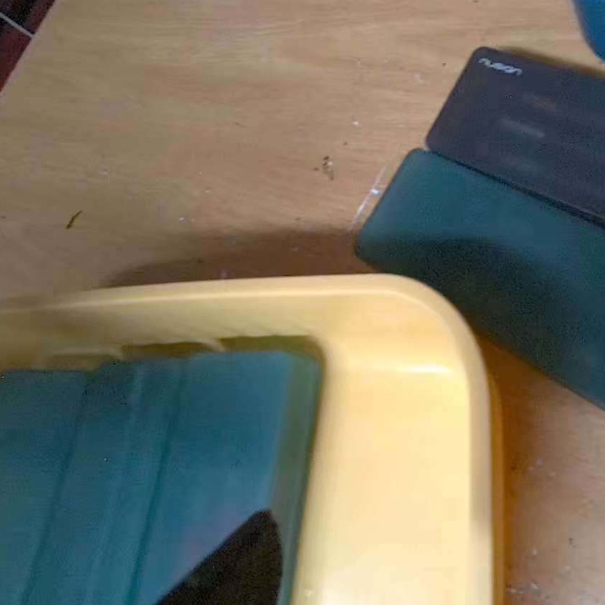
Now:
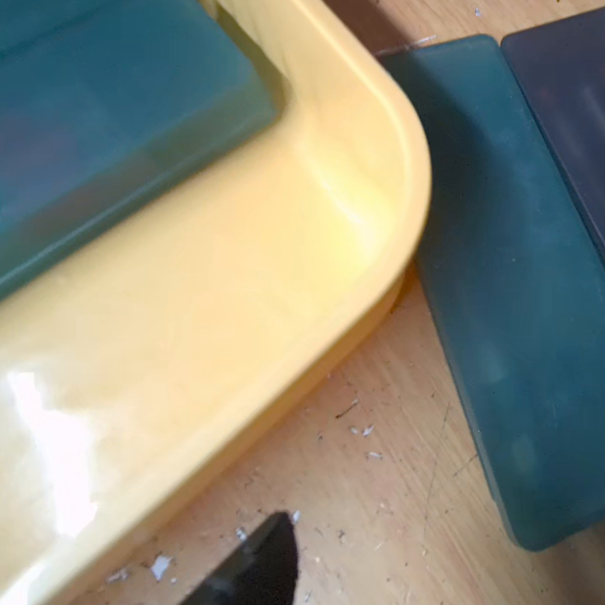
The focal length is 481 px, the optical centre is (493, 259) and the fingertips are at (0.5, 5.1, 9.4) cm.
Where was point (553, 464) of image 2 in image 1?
out of view
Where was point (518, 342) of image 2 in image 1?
[589, 326]
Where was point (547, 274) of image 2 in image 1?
[572, 269]
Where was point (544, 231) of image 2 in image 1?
[548, 242]
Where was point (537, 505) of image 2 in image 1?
out of view
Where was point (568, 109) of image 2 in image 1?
[502, 143]
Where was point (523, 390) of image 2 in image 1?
out of view
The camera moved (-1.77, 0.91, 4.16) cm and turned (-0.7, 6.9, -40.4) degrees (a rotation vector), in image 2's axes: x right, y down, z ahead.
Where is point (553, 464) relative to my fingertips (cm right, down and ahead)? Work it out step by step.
Same point in image 1: out of view, so can't triangulate
Depth ≈ 16.6 cm
Right of the camera ≈ 2.1 cm
Down from the camera ≈ 6.6 cm
Offset = (right, down, depth) − fingertips = (2.1, 6.6, 16.6) − (0.5, 5.1, 9.4) = (1.6, 1.5, 7.2) cm
Between the fingers? no
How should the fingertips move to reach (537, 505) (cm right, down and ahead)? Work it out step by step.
Same point in image 1: out of view, so can't triangulate
Depth ≈ 16.1 cm
Right of the camera ≈ 1.5 cm
Down from the camera ≈ 7.7 cm
Offset = (right, down, depth) − fingertips = (1.5, 7.7, 16.1) − (0.5, 5.1, 9.4) = (1.0, 2.6, 6.7) cm
Between the fingers? no
